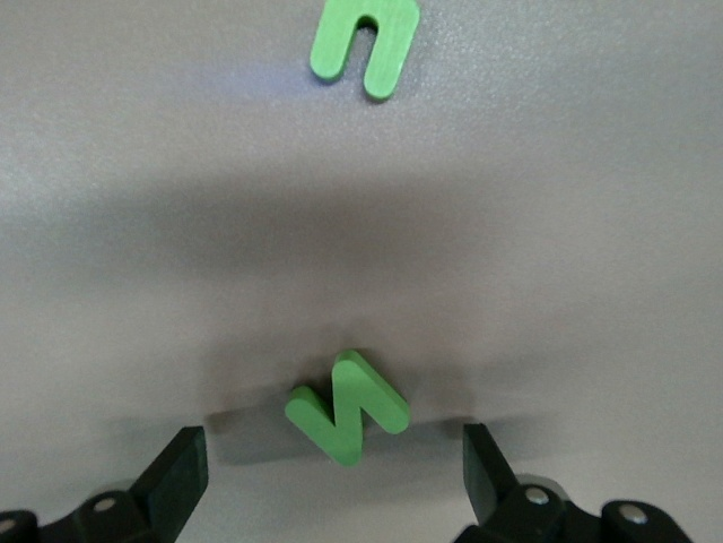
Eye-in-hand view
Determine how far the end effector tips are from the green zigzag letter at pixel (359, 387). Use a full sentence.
Measured at the fingertips, my distance to the green zigzag letter at pixel (359, 387) is 3.8 centimeters.
